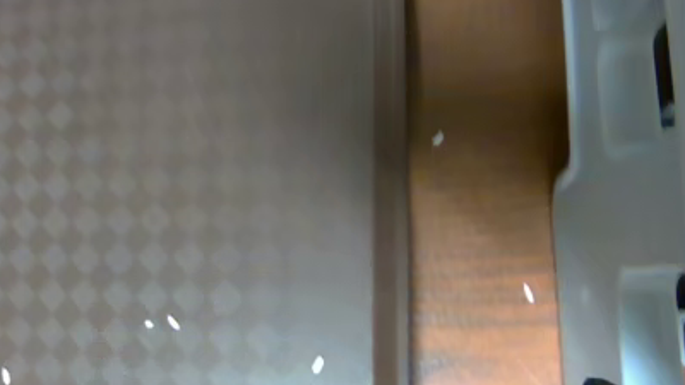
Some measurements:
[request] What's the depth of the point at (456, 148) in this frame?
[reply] Close to 24.0 cm.
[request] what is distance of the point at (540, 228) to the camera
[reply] It's roughly 23.0 cm from the lens.
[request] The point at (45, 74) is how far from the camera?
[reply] Maybe 27.1 cm.
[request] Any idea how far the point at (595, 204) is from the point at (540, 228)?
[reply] Just about 4.1 cm.
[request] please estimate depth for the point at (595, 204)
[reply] Approximately 19.0 cm.
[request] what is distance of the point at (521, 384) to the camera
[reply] Its depth is about 22.1 cm.
